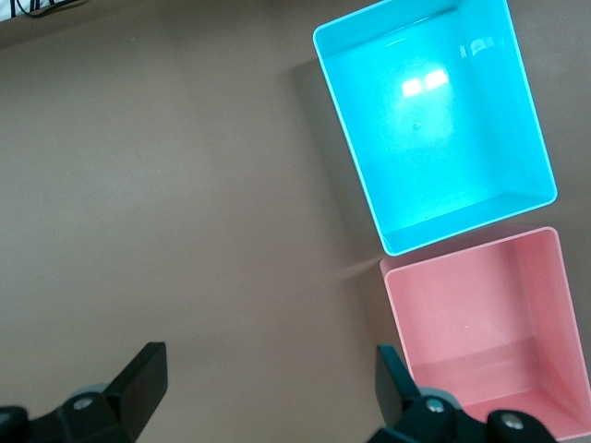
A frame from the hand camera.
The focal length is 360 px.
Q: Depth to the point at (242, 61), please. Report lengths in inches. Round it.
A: About 22 in.
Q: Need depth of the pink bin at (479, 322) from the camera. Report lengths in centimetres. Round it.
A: About 59 cm.
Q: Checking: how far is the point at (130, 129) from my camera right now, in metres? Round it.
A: About 0.58 m.
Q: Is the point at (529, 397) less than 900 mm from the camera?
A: Yes.
